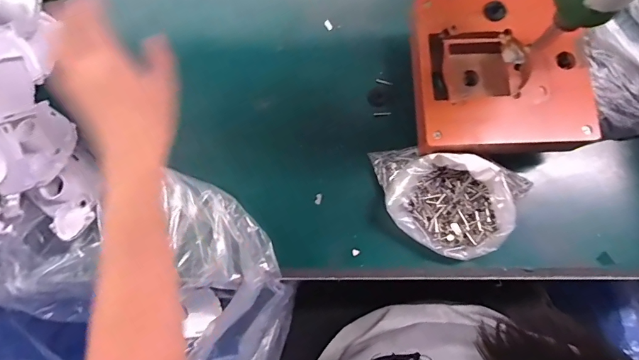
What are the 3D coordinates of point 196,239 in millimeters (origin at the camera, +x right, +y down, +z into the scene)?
(-128, 61, 429)

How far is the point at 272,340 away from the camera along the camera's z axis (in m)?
0.532

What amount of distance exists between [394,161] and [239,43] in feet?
0.694

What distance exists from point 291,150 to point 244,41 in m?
0.130

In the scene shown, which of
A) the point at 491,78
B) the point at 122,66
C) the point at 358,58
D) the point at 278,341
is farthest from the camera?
the point at 278,341

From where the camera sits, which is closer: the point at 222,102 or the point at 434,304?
the point at 222,102

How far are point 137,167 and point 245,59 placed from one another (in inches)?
6.76

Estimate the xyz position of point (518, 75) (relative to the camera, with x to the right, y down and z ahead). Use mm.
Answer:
(186, -97, 382)

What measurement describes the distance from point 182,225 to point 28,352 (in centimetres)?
31.5

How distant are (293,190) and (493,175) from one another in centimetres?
20.3

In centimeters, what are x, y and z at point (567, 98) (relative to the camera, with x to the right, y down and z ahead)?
(22.2, -7.3, 36.7)

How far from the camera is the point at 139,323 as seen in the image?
0.343m

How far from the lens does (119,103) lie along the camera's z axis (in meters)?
0.328

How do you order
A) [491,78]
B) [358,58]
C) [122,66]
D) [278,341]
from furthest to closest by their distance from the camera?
[278,341]
[358,58]
[491,78]
[122,66]

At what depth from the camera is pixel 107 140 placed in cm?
33.6

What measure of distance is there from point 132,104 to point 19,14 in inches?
9.31

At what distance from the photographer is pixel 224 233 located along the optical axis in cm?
42.3

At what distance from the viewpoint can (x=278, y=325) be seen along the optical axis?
0.527 metres

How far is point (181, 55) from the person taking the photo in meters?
0.435

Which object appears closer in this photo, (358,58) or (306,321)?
(358,58)

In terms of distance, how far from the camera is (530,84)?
372 millimetres

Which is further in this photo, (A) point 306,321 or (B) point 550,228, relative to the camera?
(A) point 306,321

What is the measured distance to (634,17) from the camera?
44.0 cm
